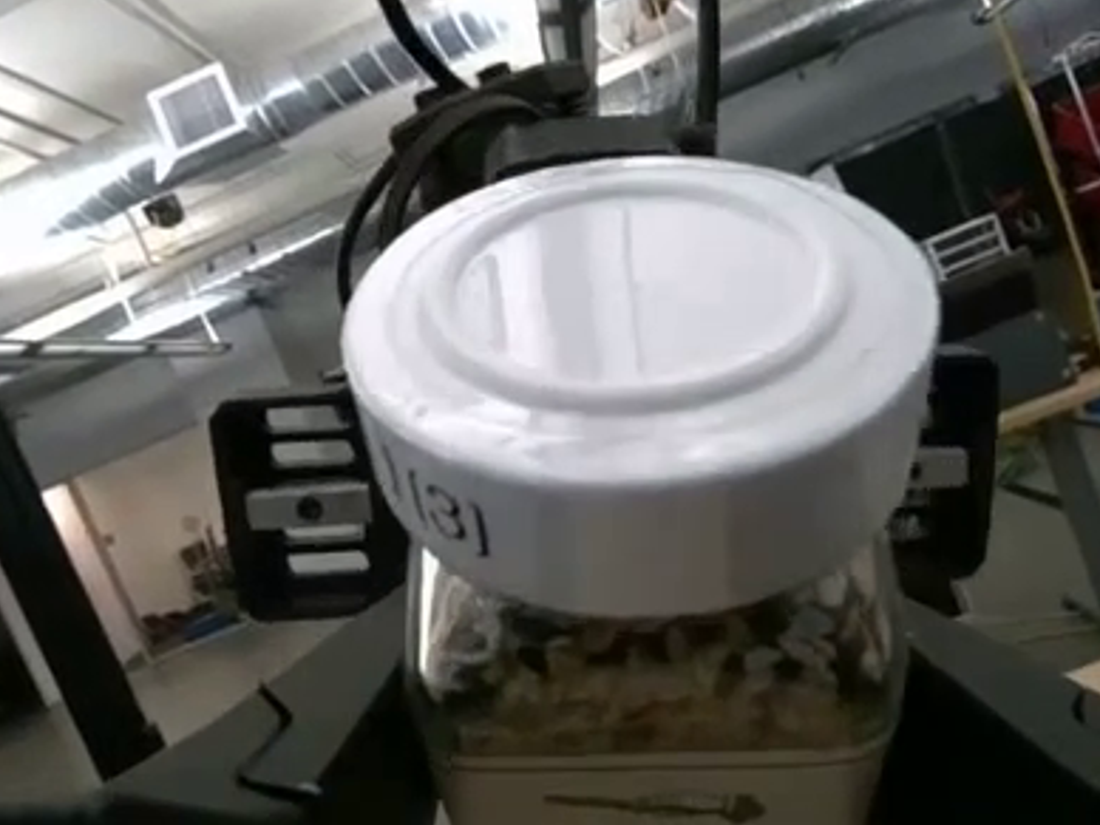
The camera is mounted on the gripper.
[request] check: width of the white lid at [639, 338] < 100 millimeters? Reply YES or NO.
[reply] YES
